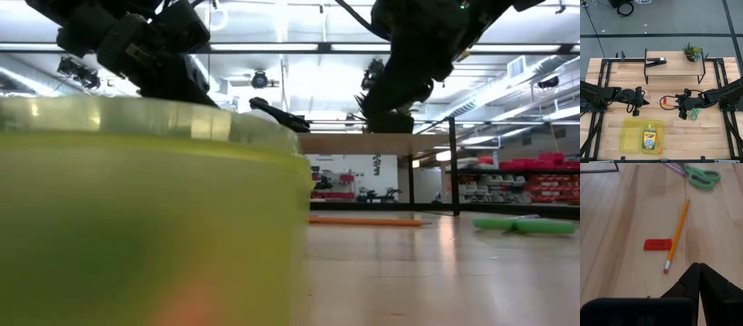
Straight-line distance, the surface at (605, 256) to the orange pencil located at (677, 233): 0.138 m.
Comparing the orange pencil located at (677, 233) with the surface at (683, 204), the nearer to the camera is the orange pencil located at (677, 233).
In this image, the depth of the surface at (605, 256) is roughly 0.287 m.
From the look of it, the surface at (620, 260) is 0.277 m from the camera.
Along the optical axis, the surface at (583, 214) lies beyond the surface at (671, 282) by 0.129 m.
The range from the camera to the surface at (714, 268) is 0.234 m.
From the lens, the surface at (628, 251) is about 0.285 m away.
